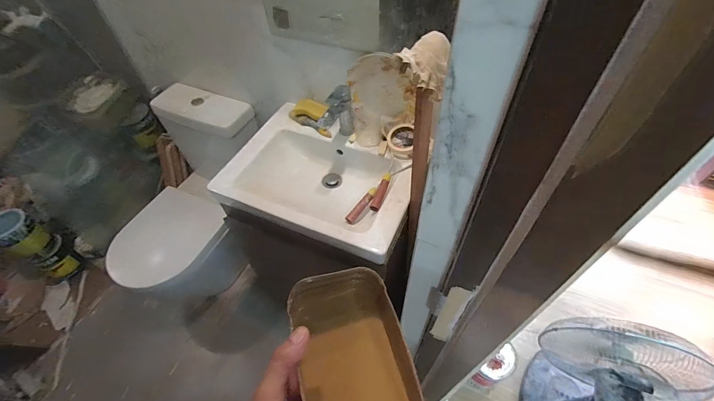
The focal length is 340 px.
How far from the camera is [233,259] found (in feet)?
5.223

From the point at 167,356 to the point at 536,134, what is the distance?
1.818 metres

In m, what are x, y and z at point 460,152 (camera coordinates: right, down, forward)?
(0.095, -0.044, 0.309)

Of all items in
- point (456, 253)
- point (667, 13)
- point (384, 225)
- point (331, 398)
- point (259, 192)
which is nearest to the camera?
point (667, 13)

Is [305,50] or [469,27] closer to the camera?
[469,27]

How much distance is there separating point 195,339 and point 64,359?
0.626 m

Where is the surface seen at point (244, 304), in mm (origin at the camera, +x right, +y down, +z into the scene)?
(-576, 530, 1711)

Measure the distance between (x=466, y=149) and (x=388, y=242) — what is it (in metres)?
0.547

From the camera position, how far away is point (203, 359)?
5.326 ft

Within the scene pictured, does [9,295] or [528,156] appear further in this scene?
[9,295]

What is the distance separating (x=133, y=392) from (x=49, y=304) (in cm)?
81.4

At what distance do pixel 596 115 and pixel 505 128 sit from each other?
6.7 cm

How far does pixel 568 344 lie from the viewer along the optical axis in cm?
114.6

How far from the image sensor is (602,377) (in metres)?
0.961

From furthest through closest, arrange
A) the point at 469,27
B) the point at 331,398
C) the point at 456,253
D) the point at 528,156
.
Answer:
1. the point at 456,253
2. the point at 331,398
3. the point at 528,156
4. the point at 469,27

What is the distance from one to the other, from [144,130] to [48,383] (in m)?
1.228

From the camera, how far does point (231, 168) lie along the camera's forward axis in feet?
3.345

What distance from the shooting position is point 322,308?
0.431 meters

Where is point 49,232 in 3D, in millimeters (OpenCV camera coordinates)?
(-1654, 173, 1792)

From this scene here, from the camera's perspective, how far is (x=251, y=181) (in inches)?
40.36

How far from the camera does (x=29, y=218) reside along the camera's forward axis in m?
1.700

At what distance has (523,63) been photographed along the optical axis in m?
0.228

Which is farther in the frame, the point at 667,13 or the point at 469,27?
the point at 469,27
